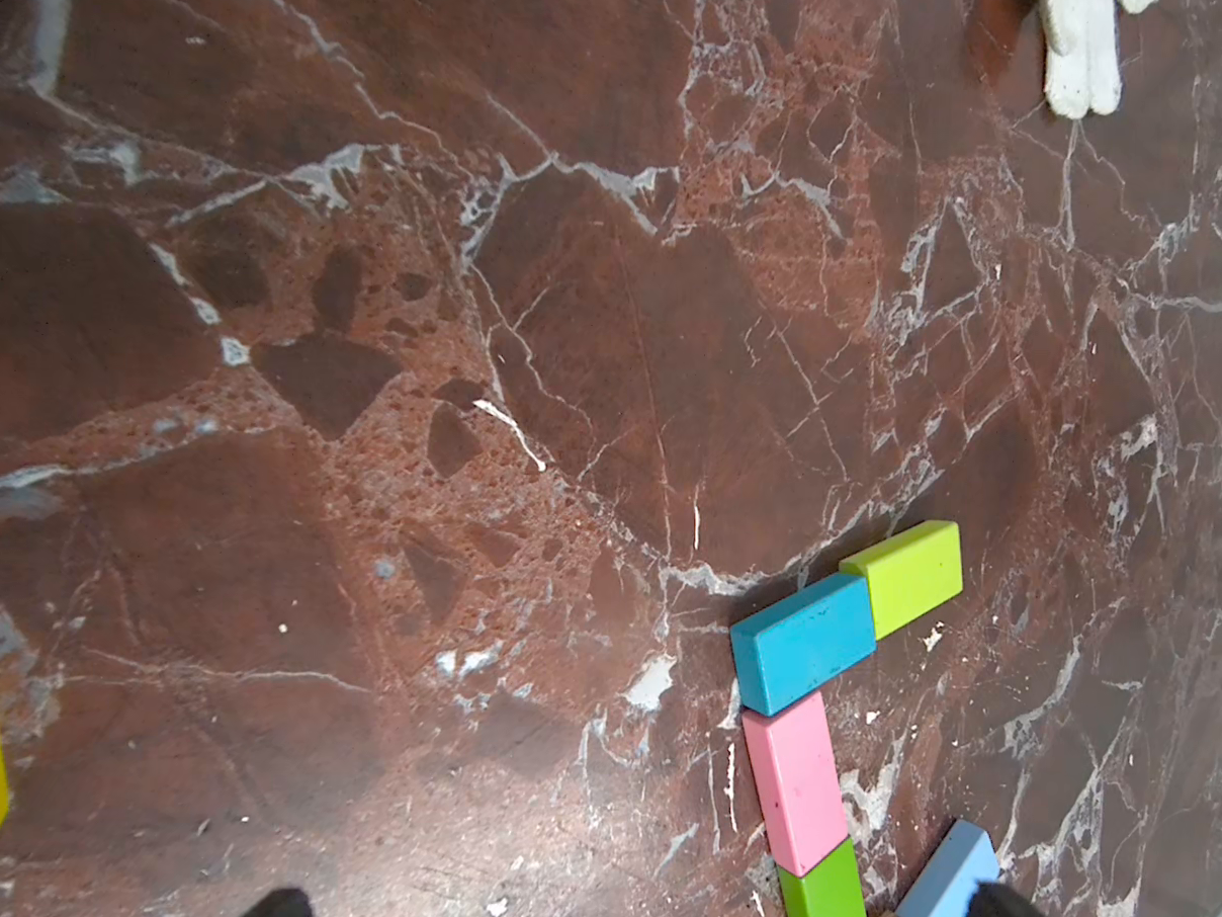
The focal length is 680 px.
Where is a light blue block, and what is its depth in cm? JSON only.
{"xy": [801, 643], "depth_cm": 24.7}
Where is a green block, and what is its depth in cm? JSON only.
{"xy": [821, 896], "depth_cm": 26.2}
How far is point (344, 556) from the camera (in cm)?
17.4
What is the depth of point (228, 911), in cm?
16.5
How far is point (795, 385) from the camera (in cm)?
25.7
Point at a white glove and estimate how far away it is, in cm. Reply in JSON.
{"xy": [1078, 65], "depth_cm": 33.8}
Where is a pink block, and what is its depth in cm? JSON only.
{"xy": [788, 739], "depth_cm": 24.7}
